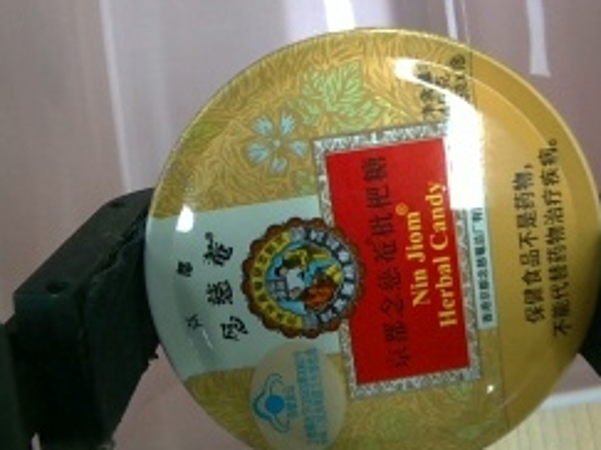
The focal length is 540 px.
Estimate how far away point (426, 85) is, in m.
0.075
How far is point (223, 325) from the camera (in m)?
0.079
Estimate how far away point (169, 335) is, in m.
0.079
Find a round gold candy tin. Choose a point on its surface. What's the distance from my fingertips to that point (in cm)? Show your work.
Where the fingertips would meet: at (358, 216), depth ≈ 11.2 cm
Round gold candy tin: at (372, 241), depth ≈ 7.8 cm
Ahead = object depth − fingertip depth = 7.8 − 11.2 = -3.4 cm
Right of the fingertips ≈ -0.1 cm
Down from the fingertips ≈ 0.2 cm
Straight-line distance = √(ahead² + right² + down²) = √((-3.4)² + (-0.1)² + 0.2²) = 3.4 cm
